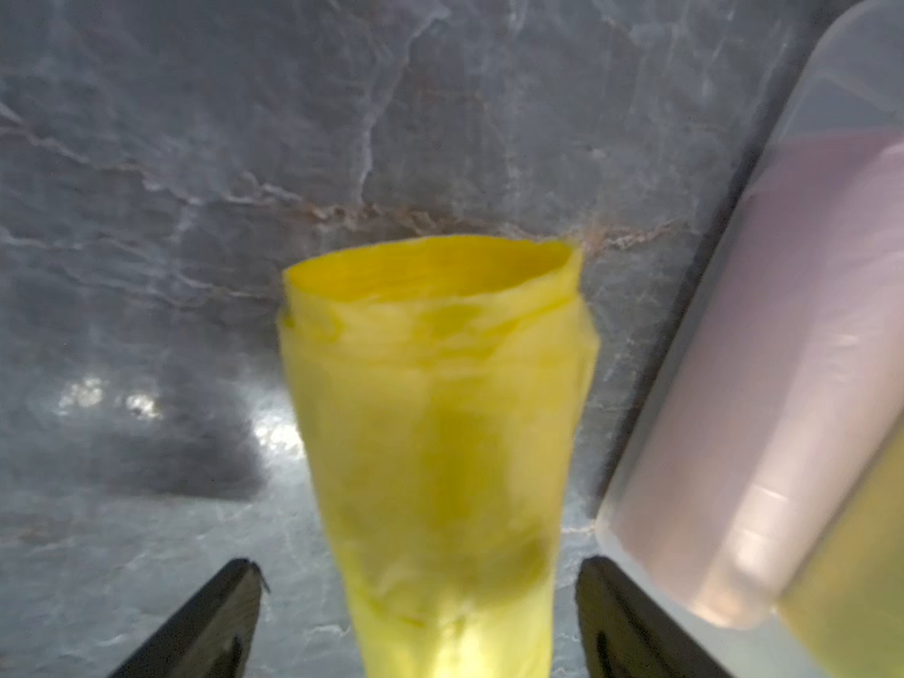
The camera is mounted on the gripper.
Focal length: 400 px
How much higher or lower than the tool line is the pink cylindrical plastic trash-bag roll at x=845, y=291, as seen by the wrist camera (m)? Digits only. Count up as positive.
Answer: 0.057
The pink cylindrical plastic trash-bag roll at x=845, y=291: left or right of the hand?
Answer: right
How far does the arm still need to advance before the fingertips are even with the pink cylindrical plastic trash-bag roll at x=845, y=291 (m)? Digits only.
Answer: 0.029
